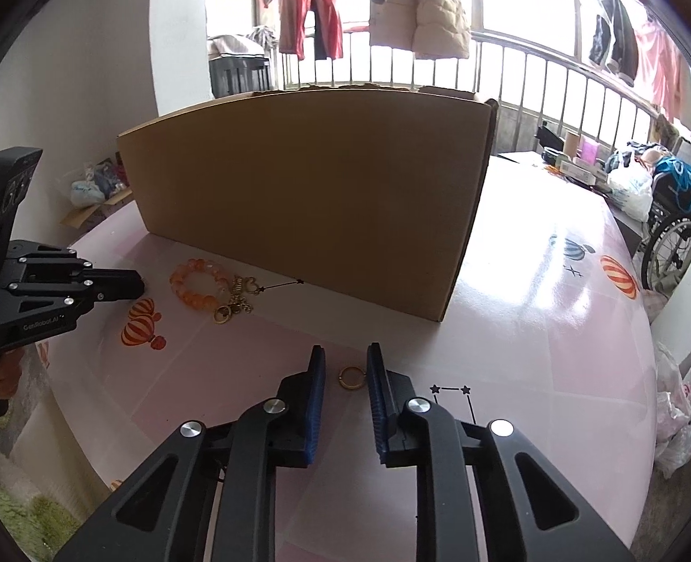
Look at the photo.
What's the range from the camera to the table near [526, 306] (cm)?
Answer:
Close to 15.1 cm.
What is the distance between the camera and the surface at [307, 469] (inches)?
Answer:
Around 3.6 in.
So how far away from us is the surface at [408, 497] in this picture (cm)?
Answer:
Maybe 7.9 cm.
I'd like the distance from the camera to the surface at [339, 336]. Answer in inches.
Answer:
I'd say 5.6 in.
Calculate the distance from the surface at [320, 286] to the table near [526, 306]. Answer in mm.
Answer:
Somewhere around 135 mm.
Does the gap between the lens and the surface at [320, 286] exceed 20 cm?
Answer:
No
